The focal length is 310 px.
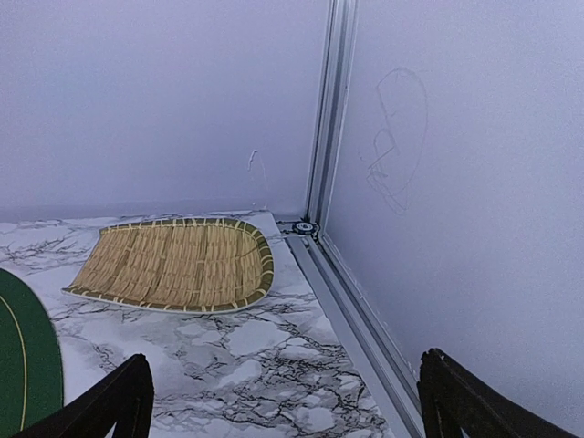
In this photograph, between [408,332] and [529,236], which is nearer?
[529,236]

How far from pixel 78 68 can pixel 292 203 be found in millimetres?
387

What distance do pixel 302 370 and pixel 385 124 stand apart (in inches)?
10.08

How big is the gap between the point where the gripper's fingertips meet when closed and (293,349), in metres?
0.180

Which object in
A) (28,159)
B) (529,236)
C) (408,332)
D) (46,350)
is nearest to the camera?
(529,236)

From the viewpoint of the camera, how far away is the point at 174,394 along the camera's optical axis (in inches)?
8.08

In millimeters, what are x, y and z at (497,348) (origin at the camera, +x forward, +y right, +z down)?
(177, 154, 95)

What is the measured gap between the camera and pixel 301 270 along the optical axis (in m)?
0.379

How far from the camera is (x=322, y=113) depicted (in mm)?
429

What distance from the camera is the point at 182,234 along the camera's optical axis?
1.207ft

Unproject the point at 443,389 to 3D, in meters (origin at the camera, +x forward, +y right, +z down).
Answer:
(0.077, 0.048, 0.052)

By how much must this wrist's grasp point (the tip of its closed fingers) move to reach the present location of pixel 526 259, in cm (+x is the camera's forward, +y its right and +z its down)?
(6.8, 15.5, -2.4)

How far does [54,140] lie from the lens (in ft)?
1.206

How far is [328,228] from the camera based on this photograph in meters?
0.463

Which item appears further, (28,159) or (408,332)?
(28,159)

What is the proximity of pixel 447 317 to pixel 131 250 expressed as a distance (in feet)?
1.088

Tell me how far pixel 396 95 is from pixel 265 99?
19.4cm

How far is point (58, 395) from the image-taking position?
175mm

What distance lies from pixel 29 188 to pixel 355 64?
52.0 cm

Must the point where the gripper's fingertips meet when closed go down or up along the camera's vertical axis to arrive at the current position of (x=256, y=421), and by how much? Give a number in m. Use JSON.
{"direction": "down", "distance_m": 0.097}

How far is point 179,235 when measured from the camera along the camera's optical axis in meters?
0.367

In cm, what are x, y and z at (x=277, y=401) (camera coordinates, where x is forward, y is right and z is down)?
(21.2, -0.5, 14.1)

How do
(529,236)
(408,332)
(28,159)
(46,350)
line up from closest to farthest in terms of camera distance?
1. (529,236)
2. (46,350)
3. (408,332)
4. (28,159)

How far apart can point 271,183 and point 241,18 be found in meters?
0.249

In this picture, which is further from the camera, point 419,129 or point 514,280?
point 419,129

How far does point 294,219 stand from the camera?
1.632 ft

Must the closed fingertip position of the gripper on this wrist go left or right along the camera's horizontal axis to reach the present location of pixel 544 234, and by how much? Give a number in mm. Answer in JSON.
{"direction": "right", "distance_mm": 158}
